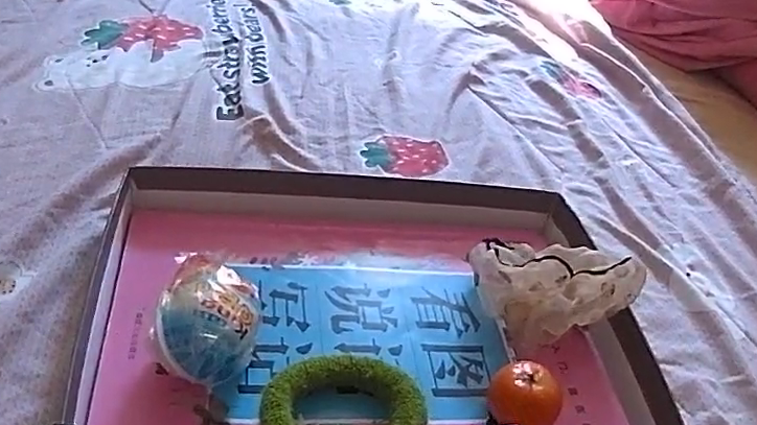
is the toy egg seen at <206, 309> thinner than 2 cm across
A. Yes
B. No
B.
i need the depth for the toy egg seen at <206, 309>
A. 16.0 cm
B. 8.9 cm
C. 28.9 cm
C.
